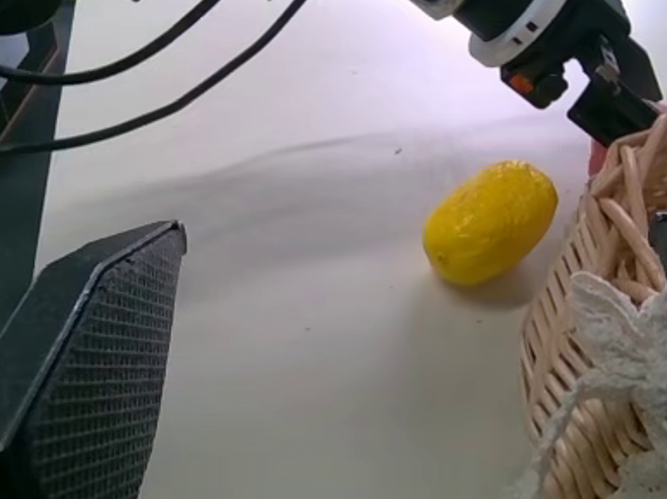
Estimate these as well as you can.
Width of the bumpy yellow lemon please.
(1) 4.2 cm
(2) 6.4 cm
(3) 9.7 cm
(4) 14.8 cm
(1)
How long is the bumpy yellow lemon at its longest point?
(1) 6.4 cm
(2) 10.7 cm
(1)
Could you estimate how far the bumpy yellow lemon is from the camera?
(1) 16.9 cm
(2) 29.6 cm
(2)
